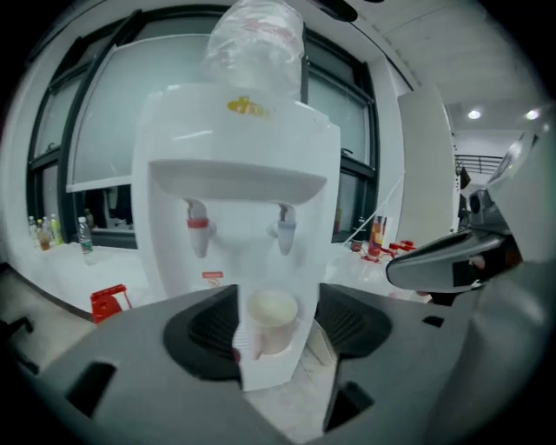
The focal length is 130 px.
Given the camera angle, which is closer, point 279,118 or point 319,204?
point 279,118

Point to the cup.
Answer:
(271, 322)

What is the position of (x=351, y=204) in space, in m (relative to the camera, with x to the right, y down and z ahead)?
(0.793, -0.196, 1.327)

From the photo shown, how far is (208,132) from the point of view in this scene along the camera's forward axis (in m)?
0.116

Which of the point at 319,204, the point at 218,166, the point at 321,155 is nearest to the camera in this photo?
the point at 218,166

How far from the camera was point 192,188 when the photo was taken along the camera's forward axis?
14.6cm

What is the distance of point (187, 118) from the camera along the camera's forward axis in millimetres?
104

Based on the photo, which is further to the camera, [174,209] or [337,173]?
[337,173]

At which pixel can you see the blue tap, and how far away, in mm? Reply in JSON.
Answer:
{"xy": [286, 234], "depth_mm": 155}

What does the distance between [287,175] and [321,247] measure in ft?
0.418

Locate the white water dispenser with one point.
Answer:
[244,166]

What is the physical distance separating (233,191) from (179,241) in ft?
0.330

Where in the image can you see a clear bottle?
[86,242]

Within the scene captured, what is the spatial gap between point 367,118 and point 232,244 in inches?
64.48

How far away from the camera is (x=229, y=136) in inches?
4.89

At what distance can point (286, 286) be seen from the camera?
22.6 centimetres

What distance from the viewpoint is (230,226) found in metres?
0.179

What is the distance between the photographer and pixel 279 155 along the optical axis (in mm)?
148

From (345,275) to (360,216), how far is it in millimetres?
894

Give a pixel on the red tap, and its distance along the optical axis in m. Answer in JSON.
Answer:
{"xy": [198, 235], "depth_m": 0.126}

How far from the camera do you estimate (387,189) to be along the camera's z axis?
963mm

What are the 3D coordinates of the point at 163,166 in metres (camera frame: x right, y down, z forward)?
(-0.133, -0.065, 0.116)
